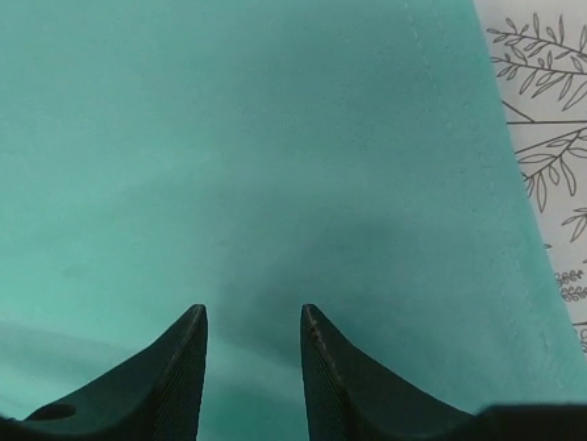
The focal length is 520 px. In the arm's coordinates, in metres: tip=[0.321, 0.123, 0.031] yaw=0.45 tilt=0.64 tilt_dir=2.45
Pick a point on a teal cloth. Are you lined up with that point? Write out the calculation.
Teal cloth: at (105, 130)
Spot straight below the gripper: (271, 291)
Gap right in the image ≈ -0.055 m
Gap up in the image ≈ 0.049 m
Image right, in the arm's axes = (cos(yaw), sin(yaw)) = (cos(0.45), sin(0.45)) = (0.900, 0.435)
Image up, in the arm's axes = (-sin(yaw), cos(yaw)) = (-0.435, 0.900)
Move = gap right · image right + gap up · image up = -0.055 · (0.900, 0.435) + 0.049 · (-0.435, 0.900) = (-0.071, 0.020) m
New position = tip + move = (0.321, 0.123) + (-0.071, 0.020) = (0.250, 0.143) m
Length of the move = √((-0.071)² + 0.020²) = 0.074 m
Lined up (within 0.02 m)? 0.074 ≥ 0.02, so no
